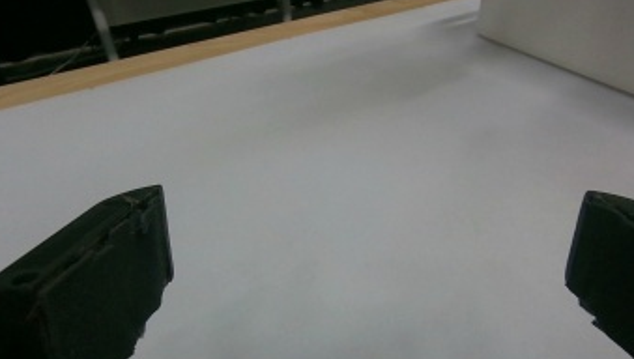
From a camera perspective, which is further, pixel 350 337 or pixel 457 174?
pixel 457 174

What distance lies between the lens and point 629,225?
7.2 cm

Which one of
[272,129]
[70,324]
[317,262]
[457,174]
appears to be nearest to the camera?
[70,324]

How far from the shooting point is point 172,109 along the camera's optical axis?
0.328m

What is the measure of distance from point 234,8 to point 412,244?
82.41 inches

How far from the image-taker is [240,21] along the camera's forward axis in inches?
82.50

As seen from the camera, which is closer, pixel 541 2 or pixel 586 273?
pixel 586 273

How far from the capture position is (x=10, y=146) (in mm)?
290

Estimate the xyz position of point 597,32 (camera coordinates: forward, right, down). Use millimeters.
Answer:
(342, 242, -127)

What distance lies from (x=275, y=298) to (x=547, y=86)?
1.018 feet

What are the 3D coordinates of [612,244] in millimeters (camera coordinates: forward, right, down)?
(76, 57, 13)

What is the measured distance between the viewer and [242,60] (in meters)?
0.399

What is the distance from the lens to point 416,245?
217 mm

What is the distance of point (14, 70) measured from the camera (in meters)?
1.660

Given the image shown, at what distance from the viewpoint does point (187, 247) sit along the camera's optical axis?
0.716 feet

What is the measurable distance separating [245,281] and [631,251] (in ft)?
0.536

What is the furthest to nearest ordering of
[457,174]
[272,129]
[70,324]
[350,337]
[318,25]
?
[318,25], [272,129], [457,174], [350,337], [70,324]

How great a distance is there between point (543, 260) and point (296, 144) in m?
0.170

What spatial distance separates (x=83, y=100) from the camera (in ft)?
1.120

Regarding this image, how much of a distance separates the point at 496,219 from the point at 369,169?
0.276 feet

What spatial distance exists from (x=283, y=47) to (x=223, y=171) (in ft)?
0.671

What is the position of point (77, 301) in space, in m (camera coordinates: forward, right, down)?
(0.063, -0.037, 0.019)

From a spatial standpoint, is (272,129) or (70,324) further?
(272,129)
